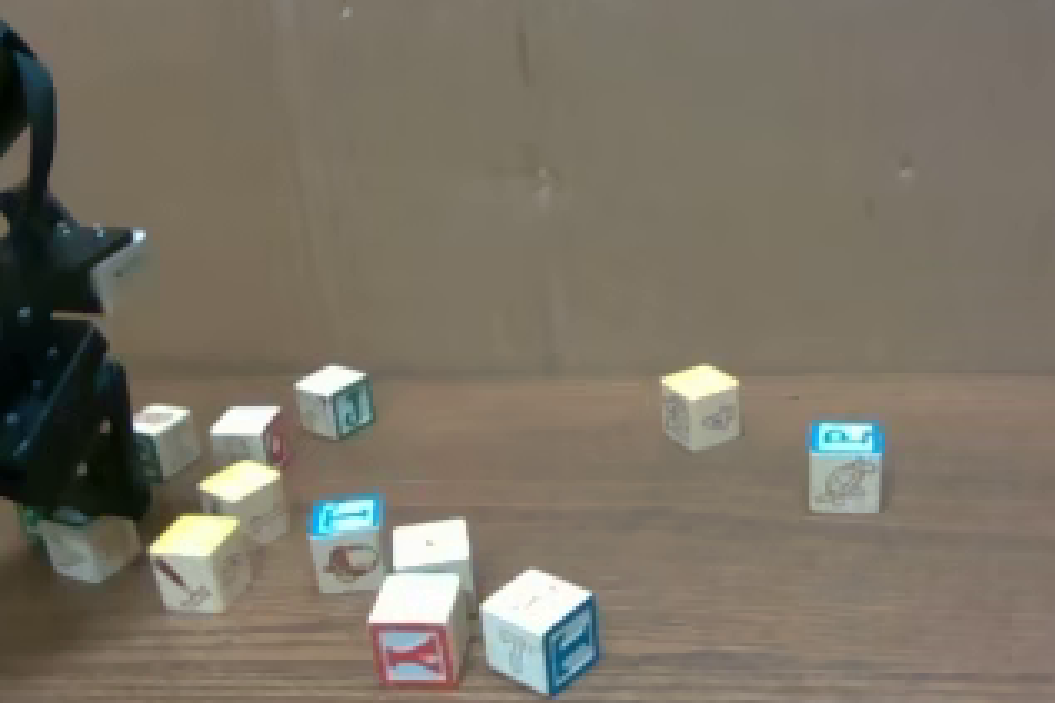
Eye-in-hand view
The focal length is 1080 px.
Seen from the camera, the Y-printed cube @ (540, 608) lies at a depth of 15.2 in.
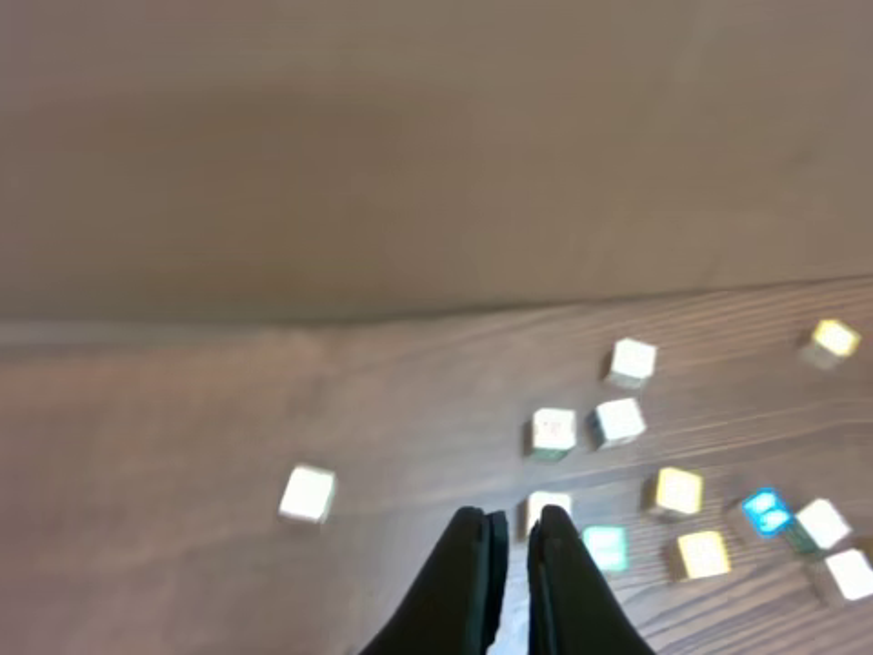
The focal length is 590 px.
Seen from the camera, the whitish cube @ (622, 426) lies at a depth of 19.0 in.
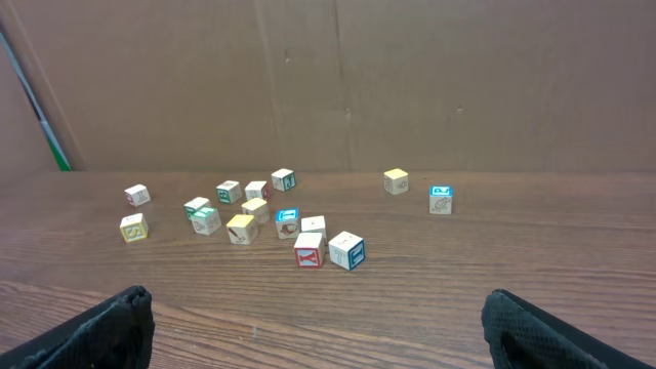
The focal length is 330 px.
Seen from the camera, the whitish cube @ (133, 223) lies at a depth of 19.8 in.
